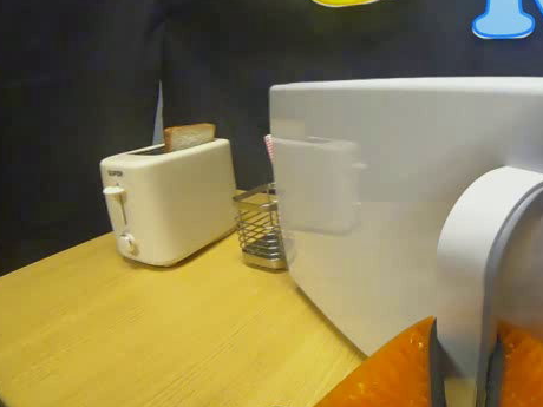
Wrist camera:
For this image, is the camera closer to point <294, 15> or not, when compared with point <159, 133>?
yes
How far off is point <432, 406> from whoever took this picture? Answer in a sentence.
Its depth is about 0.079m.
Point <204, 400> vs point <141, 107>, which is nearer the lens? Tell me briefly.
Going with point <204, 400>.
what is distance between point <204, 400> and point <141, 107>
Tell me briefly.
Best guess: 0.900m.
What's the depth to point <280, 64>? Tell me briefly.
Maybe 0.804m.
